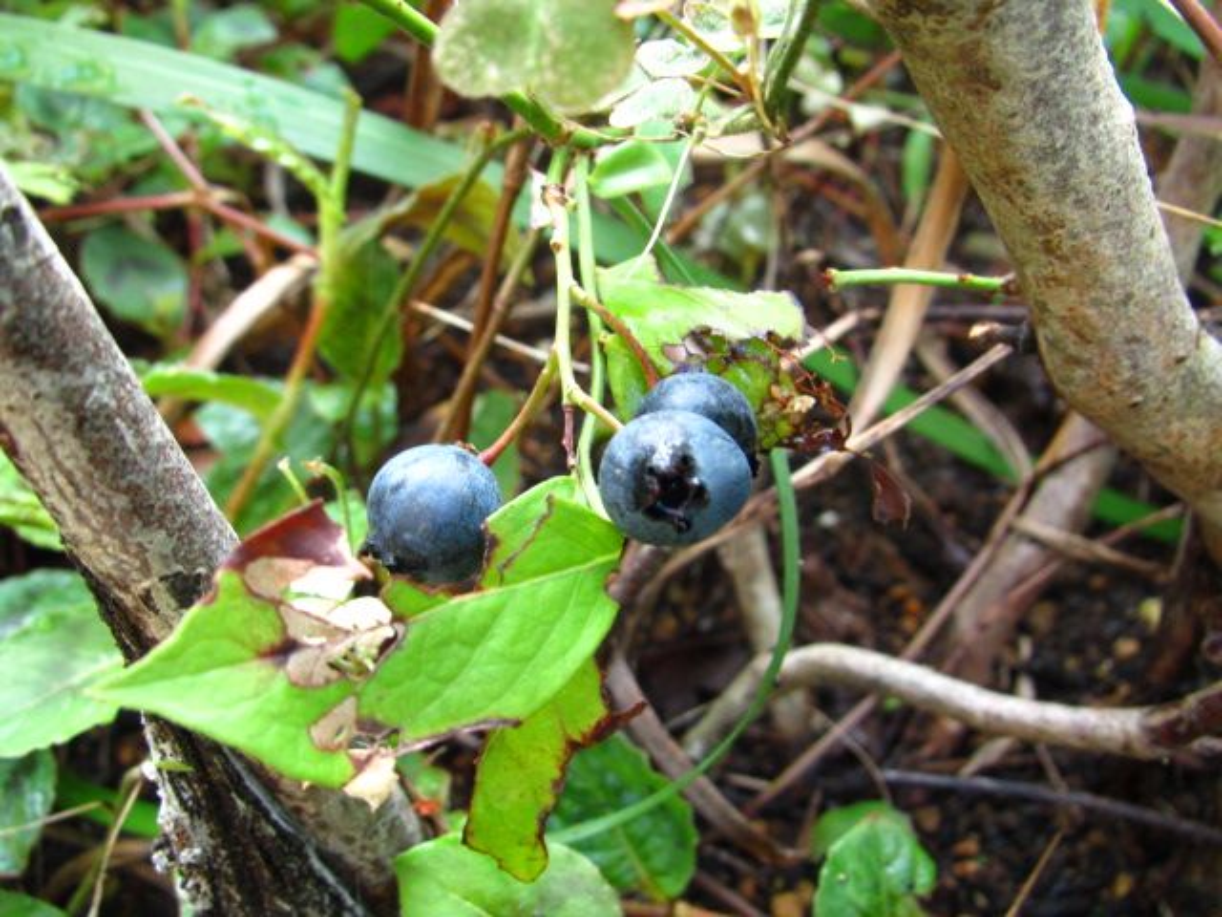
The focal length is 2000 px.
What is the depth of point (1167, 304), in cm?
14.7
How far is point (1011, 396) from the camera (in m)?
0.248
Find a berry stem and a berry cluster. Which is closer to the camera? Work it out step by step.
Berry stem: pixel (592, 318), depth ≈ 14.4 cm
Berry cluster: pixel (632, 484), depth ≈ 12.2 cm
Depths: 12.2 < 14.4
Closer to the camera: berry cluster
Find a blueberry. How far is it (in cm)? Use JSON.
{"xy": [673, 478], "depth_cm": 12.1}
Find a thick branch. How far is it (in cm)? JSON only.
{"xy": [986, 705], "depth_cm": 18.5}
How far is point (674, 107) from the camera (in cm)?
14.6
